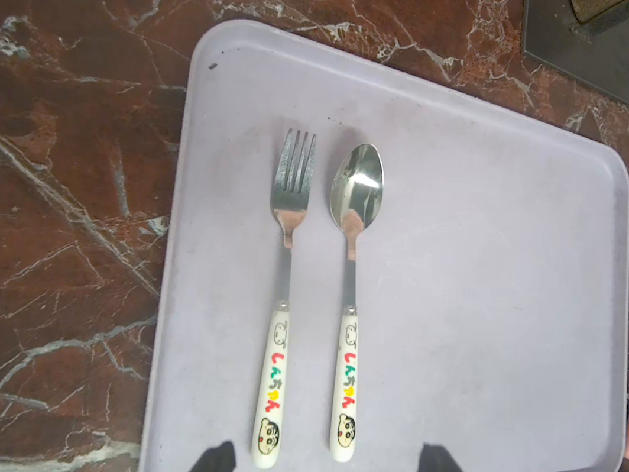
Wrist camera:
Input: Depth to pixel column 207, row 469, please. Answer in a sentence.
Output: In camera coordinates, pixel column 207, row 469 has a depth of 8.4cm.
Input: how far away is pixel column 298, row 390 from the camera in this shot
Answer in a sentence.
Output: The camera is separated from pixel column 298, row 390 by 23.7cm.
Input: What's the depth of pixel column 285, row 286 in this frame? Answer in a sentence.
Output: Pixel column 285, row 286 sits 23.7cm from the camera.
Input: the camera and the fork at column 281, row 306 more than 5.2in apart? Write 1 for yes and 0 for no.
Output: 1
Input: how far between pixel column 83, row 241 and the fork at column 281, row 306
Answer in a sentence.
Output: Pixel column 83, row 241 and the fork at column 281, row 306 are 10.9cm apart.
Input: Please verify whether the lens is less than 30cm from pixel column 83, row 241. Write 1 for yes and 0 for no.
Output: 1
